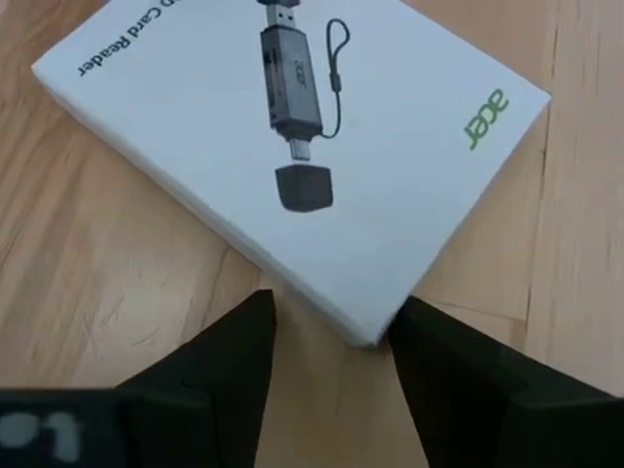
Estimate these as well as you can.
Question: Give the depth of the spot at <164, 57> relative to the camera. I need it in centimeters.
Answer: It's roughly 10.4 centimeters from the lens.

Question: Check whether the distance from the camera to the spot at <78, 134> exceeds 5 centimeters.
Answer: Yes

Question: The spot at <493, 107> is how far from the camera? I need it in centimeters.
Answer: Somewhere near 10.9 centimeters.

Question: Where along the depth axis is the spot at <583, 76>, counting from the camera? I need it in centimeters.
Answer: About 13.5 centimeters from the camera.

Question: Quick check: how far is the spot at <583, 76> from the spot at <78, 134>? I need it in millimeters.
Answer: It comes to 154 millimeters.

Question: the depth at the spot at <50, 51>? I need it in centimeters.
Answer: That's 10.3 centimeters.

